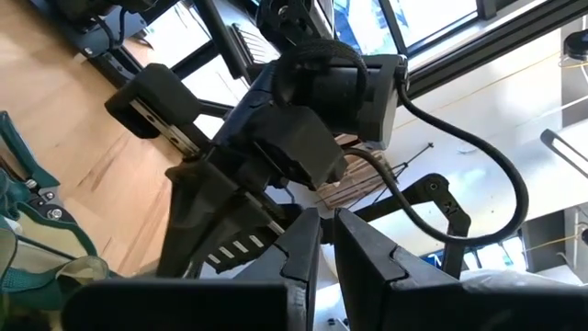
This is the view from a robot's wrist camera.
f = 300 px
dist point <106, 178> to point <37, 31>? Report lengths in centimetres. Straight line: 21.9cm.
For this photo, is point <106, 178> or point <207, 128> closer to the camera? Point <106, 178>, it seems.
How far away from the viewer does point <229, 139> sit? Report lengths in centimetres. 21.2cm from the camera.
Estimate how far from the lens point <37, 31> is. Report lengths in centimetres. Roughly 39.8cm.
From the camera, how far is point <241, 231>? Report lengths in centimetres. Around 21.8cm.
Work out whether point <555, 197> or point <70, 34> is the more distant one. Point <555, 197> is further.
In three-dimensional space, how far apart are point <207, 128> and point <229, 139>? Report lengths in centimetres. I get 47.8cm.
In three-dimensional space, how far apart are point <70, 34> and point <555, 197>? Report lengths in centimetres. Close to 382.3cm.
